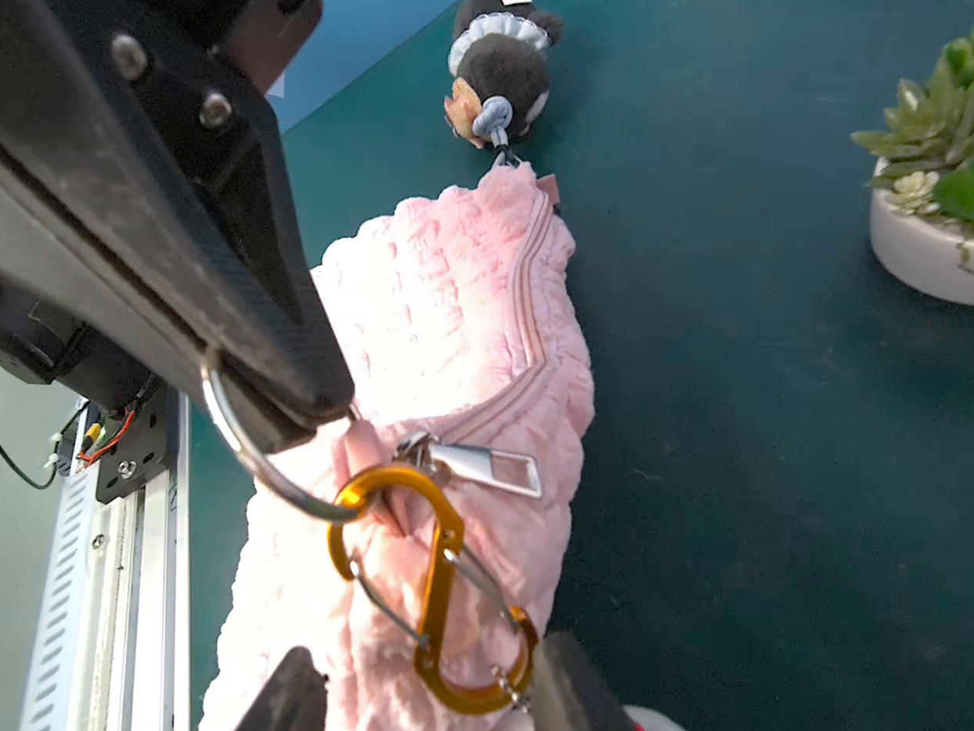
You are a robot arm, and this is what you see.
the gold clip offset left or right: Right 0.6 centimetres
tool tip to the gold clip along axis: 2.4 centimetres
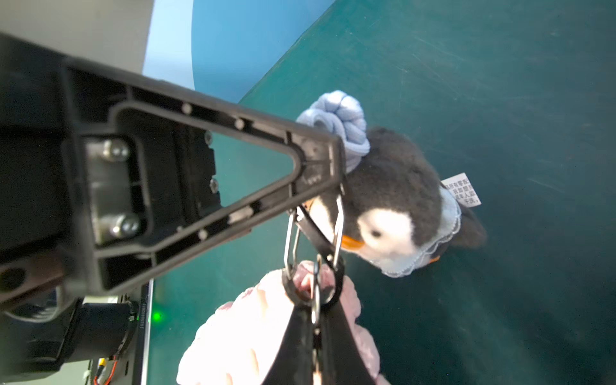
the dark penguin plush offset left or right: Right 4.3 centimetres
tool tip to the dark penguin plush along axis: 1.7 centimetres
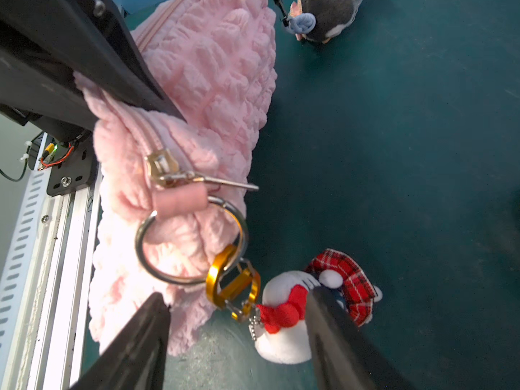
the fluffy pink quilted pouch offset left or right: Left 1.5 centimetres
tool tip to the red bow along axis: 3.0 centimetres
